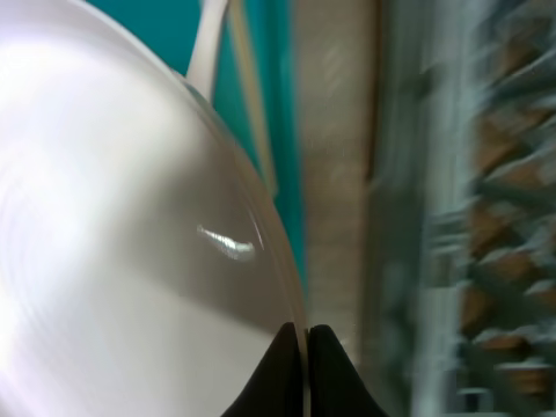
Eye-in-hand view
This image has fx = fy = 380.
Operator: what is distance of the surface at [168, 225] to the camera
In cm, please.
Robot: 12.7 centimeters
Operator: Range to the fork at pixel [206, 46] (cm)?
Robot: 22.4 centimeters
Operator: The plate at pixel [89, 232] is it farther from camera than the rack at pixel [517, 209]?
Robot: no
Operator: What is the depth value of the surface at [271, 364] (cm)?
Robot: 7.1 centimeters
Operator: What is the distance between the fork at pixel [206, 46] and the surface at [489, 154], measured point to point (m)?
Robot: 0.186 meters
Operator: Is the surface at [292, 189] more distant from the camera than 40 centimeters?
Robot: no
